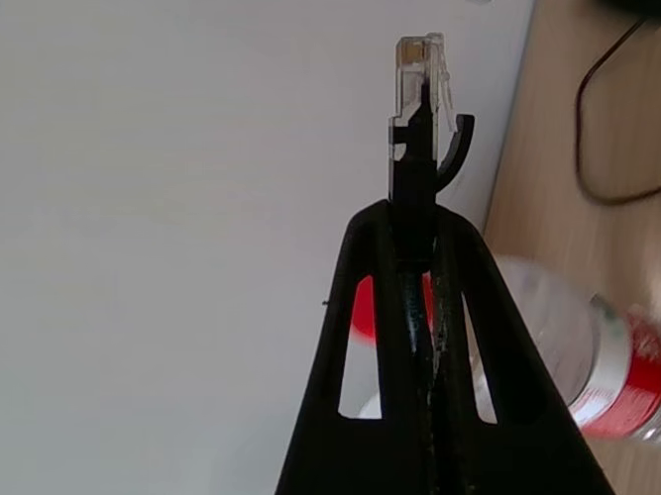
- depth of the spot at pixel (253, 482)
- 39.4cm
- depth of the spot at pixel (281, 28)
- 41.4cm
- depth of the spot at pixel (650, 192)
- 39.4cm
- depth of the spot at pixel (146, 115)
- 36.9cm
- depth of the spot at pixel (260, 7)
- 40.6cm
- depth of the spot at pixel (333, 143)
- 43.0cm
